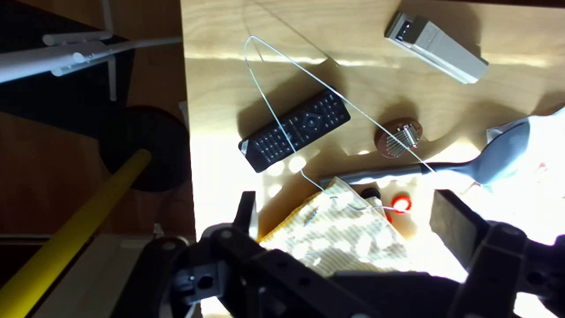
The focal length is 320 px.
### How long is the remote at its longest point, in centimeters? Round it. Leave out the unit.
16

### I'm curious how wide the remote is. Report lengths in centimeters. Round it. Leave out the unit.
6

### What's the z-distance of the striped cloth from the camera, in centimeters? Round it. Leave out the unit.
52

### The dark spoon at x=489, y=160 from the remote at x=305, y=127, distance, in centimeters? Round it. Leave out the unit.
27

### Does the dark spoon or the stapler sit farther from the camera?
dark spoon

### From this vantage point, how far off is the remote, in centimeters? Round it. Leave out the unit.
46

